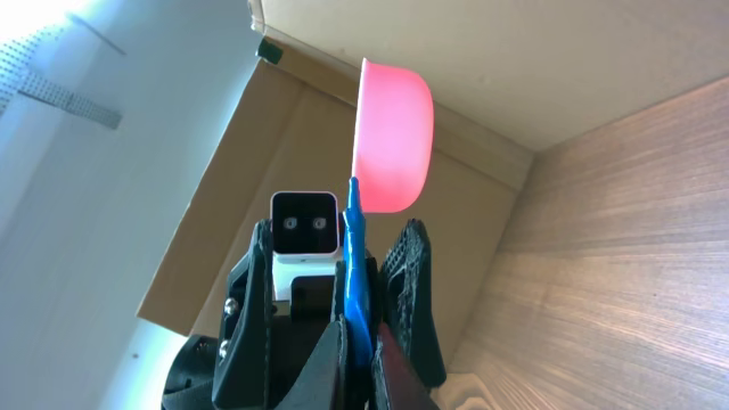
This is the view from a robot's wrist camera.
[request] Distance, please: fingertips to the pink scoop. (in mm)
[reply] 84 millimetres
